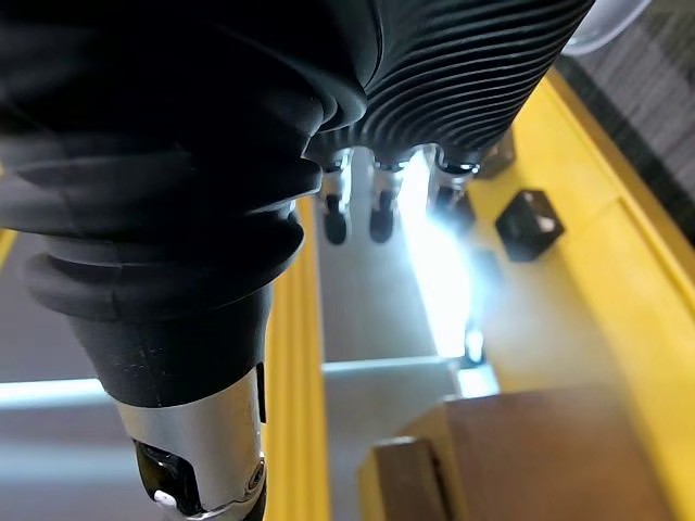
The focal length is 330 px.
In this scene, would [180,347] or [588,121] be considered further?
[588,121]

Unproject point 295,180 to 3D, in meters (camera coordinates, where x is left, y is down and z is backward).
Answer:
(0.008, -0.018, -0.062)

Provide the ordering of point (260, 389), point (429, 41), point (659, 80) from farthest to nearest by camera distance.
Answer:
point (659, 80) > point (260, 389) > point (429, 41)

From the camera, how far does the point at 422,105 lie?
0.080 meters

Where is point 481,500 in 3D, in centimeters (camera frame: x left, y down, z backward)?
(-17.6, 28.2, -40.2)

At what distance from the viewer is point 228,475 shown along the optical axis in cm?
8.4

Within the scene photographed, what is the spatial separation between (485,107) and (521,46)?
0.017 meters

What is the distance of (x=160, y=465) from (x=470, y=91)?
113 mm

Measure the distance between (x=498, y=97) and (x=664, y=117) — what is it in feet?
2.447

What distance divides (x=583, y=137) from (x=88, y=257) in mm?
763

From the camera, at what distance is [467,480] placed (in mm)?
411

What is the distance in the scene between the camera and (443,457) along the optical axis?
426 mm

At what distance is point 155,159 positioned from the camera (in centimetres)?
4.7

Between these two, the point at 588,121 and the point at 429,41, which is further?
the point at 588,121

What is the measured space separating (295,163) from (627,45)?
0.873 meters

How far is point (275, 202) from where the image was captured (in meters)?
0.060

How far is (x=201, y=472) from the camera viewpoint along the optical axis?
0.079m

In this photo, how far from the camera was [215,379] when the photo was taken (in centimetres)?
7.0

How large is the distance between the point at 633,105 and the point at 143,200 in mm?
860

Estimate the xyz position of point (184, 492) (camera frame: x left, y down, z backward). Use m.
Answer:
(0.037, 0.053, -0.078)

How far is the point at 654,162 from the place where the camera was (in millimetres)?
581

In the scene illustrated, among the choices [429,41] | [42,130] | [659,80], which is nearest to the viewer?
[42,130]

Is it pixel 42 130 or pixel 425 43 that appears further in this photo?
pixel 425 43
